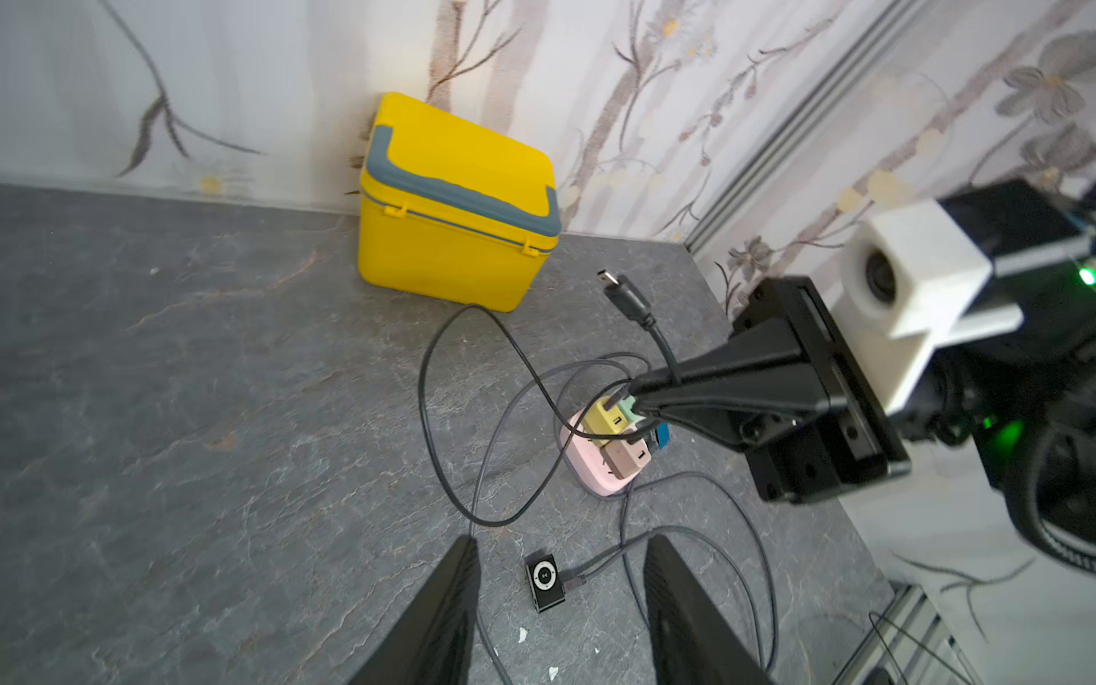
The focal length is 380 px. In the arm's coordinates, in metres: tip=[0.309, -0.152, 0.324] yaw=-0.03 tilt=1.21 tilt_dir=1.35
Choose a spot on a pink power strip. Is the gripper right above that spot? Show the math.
Pink power strip: pixel (584, 455)
Where the gripper would land: (386, 638)
Gap right in the picture ≈ 0.171 m
Gap up in the picture ≈ 0.165 m
Picture right, in the arm's axes = (cos(yaw), sin(yaw)) = (cos(-0.03), sin(-0.03)) = (1.000, -0.030)
Picture up, in the arm's axes = (-sin(yaw), cos(yaw)) = (0.030, 1.000)
Move = gap right × picture right + gap up × picture up = 0.171 × (1.000, -0.030) + 0.165 × (0.030, 1.000) = (0.176, 0.160) m
New position = tip + move = (0.309, -0.152) + (0.176, 0.160) = (0.485, 0.008) m
Length of the move = √(0.176² + 0.160²) = 0.238 m
Lined up (within 0.02 m)? 0.238 ≥ 0.02, so no
